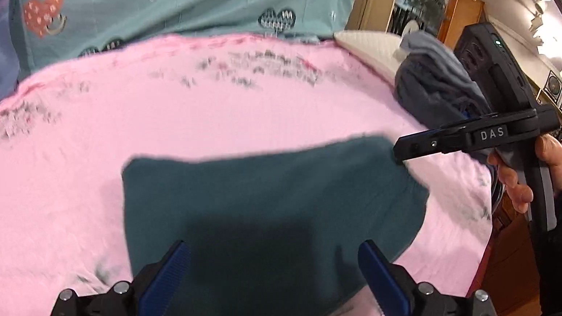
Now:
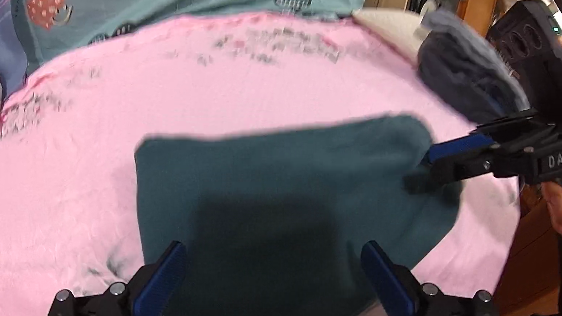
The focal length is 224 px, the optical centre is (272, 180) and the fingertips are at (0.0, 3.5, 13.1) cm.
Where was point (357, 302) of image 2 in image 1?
[331, 303]
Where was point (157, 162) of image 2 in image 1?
[143, 181]
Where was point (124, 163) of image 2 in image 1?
[110, 180]
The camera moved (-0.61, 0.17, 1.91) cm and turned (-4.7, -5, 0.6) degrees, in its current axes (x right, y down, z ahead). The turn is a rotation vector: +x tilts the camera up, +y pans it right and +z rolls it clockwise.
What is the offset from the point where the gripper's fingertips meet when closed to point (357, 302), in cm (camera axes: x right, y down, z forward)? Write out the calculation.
Same point in image 1: (331, 303)
Lens distortion: too large to triangulate
Depth ≈ 11.2 cm
Right of the camera ≈ 5.1 cm
Down from the camera ≈ 7.3 cm
Offset = (right, down, depth) − fingertips = (5.1, 7.3, 11.2) − (0.0, 3.5, 13.1) = (5.1, 3.8, -1.9) cm
If I closed now, would that point be between the fingertips? no
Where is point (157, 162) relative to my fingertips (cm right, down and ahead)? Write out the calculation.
Same point in image 1: (143, 181)
Lens distortion: too large to triangulate
Depth ≈ 16.1 cm
Right of the camera ≈ -9.2 cm
Down from the camera ≈ -1.4 cm
Offset = (right, down, depth) − fingertips = (-9.2, -1.4, 16.1) − (0.0, 3.5, 13.1) = (-9.2, -4.9, 3.0) cm
If I closed now, would that point be between the fingertips? no
